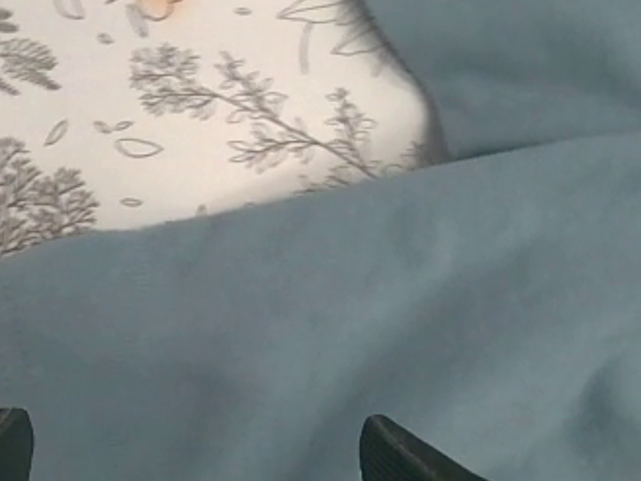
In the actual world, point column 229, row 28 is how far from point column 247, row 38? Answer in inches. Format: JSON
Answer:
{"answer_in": 0.2}
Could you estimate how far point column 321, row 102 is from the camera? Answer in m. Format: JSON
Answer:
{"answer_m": 0.214}
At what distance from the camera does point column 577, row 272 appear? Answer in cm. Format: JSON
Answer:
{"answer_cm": 20.2}
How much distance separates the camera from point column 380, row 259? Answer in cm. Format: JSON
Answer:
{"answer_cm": 20.0}
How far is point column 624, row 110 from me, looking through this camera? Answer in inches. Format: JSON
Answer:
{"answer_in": 8.3}
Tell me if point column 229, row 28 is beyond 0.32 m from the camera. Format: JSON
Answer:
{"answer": false}
